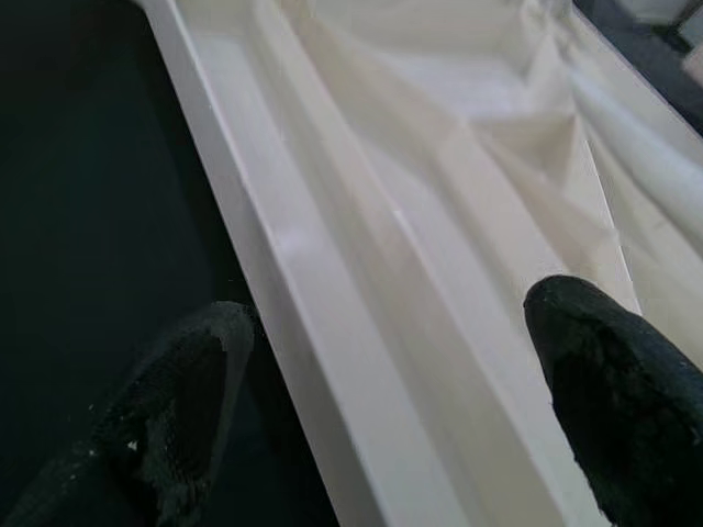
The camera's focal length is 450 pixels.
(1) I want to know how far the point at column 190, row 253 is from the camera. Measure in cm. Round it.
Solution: roughly 17 cm
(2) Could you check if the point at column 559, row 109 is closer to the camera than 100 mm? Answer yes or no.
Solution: no
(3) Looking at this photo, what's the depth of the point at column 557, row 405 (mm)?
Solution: roughly 84 mm
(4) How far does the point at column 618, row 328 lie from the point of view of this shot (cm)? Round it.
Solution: roughly 7 cm
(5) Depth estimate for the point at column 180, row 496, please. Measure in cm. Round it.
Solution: roughly 7 cm
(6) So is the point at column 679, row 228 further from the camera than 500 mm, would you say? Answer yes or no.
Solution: no
